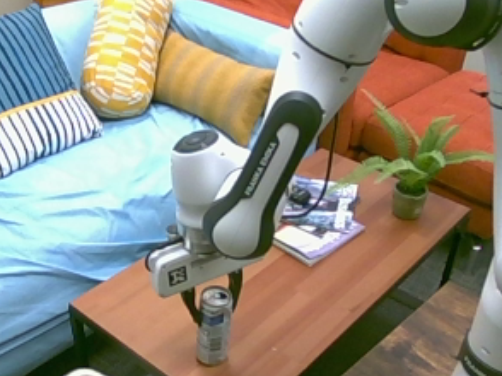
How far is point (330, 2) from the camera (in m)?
0.76
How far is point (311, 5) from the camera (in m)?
0.79
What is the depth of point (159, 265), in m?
1.05
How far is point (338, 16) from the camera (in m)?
0.76
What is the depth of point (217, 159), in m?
0.96
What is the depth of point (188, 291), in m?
1.11
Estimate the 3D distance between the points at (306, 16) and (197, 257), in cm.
42.4
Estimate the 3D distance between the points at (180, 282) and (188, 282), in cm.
1.6
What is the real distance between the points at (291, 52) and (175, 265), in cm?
39.1
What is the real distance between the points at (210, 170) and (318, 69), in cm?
23.1
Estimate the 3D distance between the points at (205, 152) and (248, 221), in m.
0.13
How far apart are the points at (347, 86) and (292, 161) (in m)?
0.11
